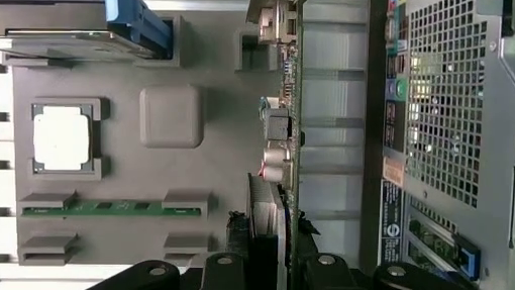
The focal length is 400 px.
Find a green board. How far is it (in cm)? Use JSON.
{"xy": [79, 207], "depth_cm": 30.7}
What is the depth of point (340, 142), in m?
0.335
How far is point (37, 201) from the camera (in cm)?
30.0
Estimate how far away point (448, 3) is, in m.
0.223
